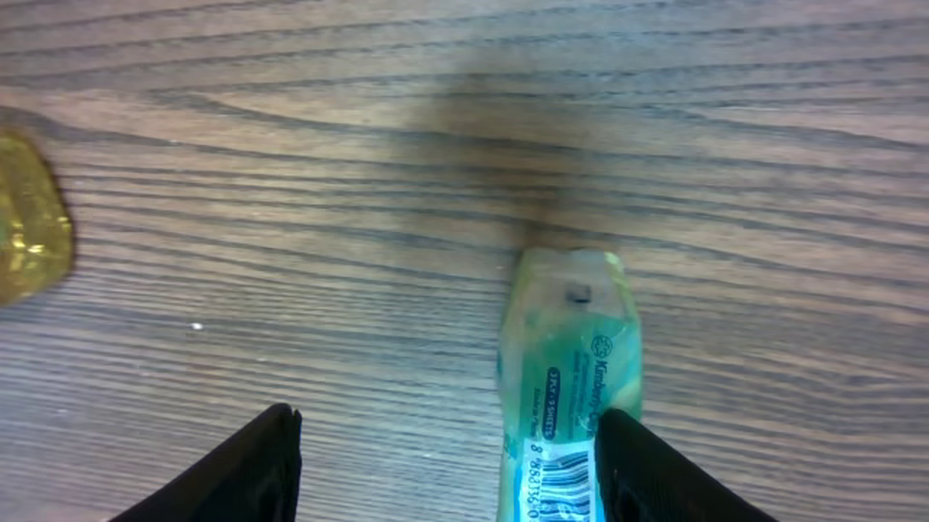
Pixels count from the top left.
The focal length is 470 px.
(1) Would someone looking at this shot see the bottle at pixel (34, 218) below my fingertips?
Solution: no
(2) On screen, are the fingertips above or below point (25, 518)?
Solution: above
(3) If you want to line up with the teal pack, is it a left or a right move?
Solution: right
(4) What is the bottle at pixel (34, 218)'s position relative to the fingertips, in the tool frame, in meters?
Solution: 0.134 to the left, 0.022 up, 0.066 forward
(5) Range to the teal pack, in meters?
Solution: 0.093
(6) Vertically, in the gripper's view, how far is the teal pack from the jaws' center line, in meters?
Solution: 0.014 up
